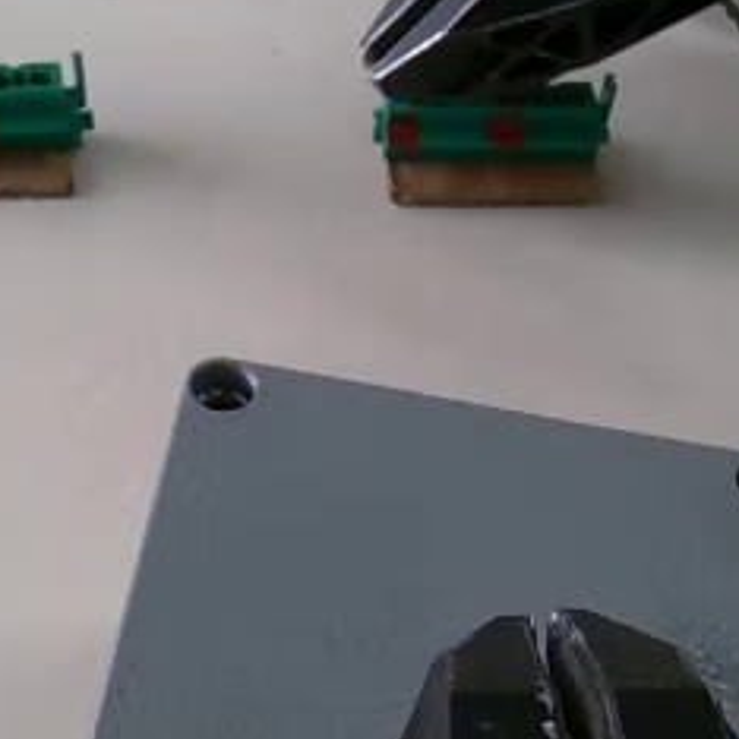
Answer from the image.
- the small green terminal block at 468,153 width estimate: 2 centimetres
- the small green terminal block at 468,153 camera distance: 25 centimetres
- longest side of the small green terminal block at 468,153: 4 centimetres
